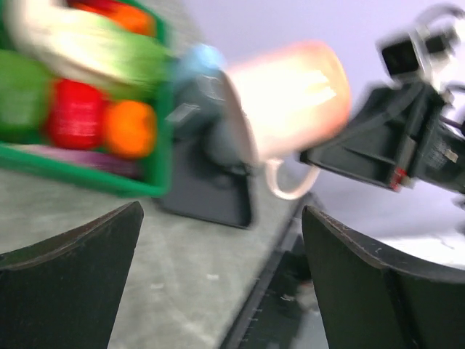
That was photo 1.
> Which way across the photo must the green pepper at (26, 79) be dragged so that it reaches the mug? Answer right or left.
Right.
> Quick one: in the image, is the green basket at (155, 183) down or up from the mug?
Down.
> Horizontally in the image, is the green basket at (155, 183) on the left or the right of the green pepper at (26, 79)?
Right.
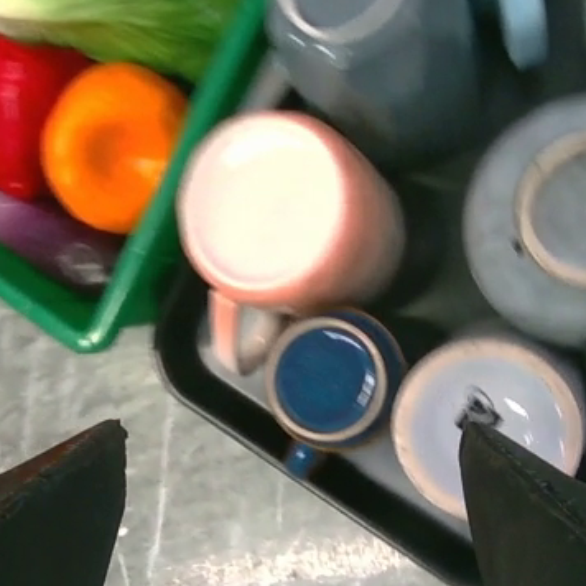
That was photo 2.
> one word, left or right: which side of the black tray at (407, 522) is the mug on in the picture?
Left.
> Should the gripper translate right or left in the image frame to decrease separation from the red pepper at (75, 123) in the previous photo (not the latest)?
Left.
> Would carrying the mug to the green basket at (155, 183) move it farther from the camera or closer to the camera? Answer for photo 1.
Farther.
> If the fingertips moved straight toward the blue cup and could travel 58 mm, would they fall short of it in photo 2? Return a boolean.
True
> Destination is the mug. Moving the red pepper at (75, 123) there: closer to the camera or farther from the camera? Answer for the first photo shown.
Closer.
